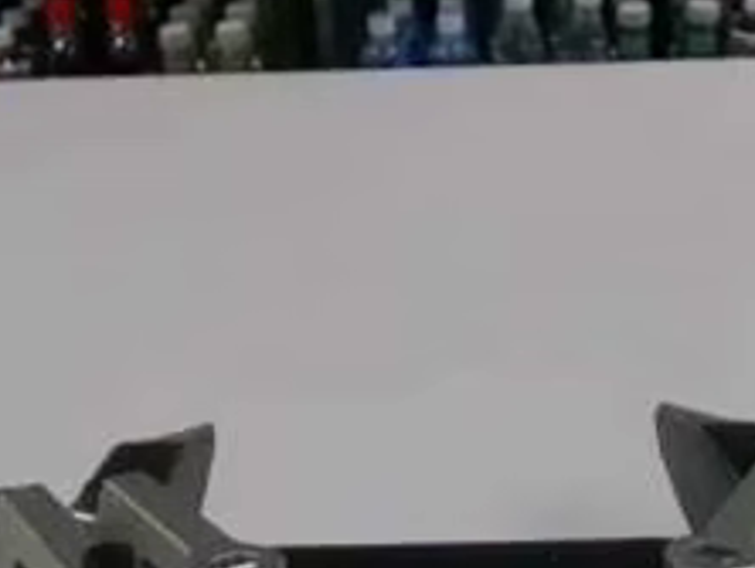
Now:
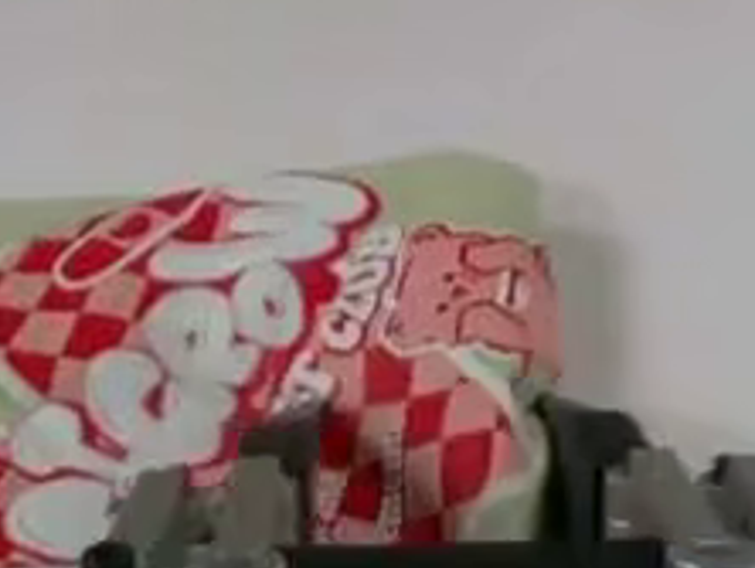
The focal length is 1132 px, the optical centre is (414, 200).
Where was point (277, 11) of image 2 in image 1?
[18, 131]
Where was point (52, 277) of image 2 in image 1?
moved
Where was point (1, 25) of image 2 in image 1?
out of view
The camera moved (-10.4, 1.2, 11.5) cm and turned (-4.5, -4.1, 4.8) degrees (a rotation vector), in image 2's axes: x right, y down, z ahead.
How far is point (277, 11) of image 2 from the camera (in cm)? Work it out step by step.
Match in image 1: (18, 131)
Lens distortion: small
Without the rotation = (18, 131) rotated by (4.5, 4.1, -4.8) degrees = (97, 73)
Disparity in x = 97 - 277 = -180 px
Pixels from centre = 97 - 414 = -317 px
Depth = (focal length · move right - pixels from centre · move ahead) / disparity = (1132 · (-10.4) - (-317) · 11.5) / (-180) = (-11772.8 - (-3645.5)) / (-180) = -8127.3 / (-180) = 45.2 cm
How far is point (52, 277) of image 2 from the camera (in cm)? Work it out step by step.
Match in image 1: it moved, so can't triangulate
Depth ≈ 29.5 cm
